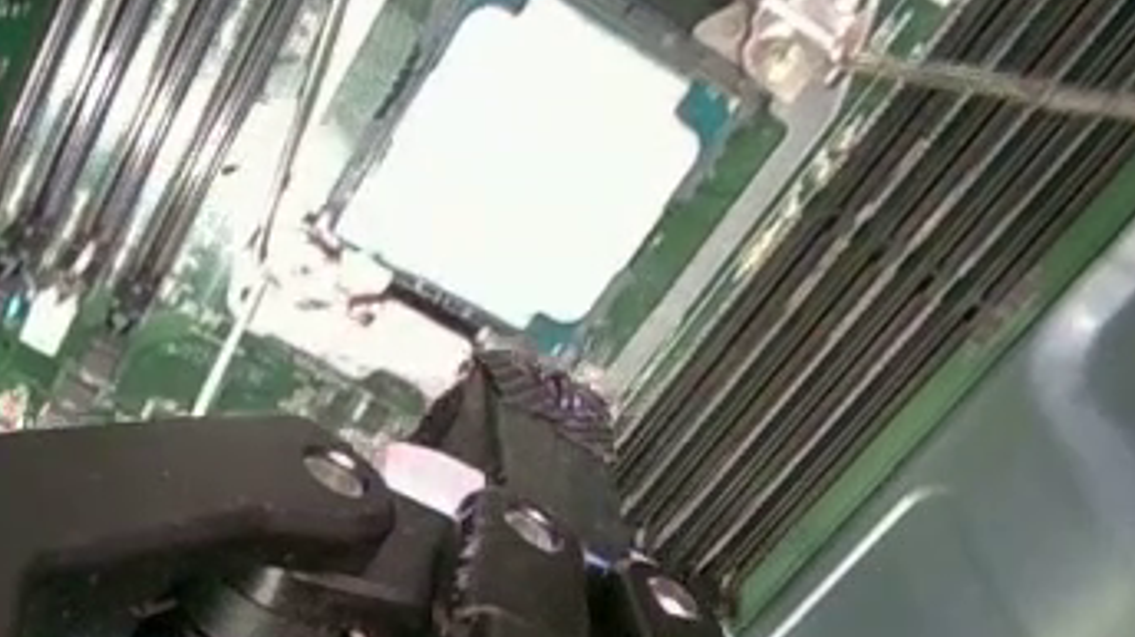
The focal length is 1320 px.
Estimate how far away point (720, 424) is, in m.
0.240
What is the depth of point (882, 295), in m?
0.224
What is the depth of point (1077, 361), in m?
0.220
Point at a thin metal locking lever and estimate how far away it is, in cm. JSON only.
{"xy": [1011, 84], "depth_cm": 20.4}
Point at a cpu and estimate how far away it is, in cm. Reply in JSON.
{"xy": [532, 156], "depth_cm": 20.8}
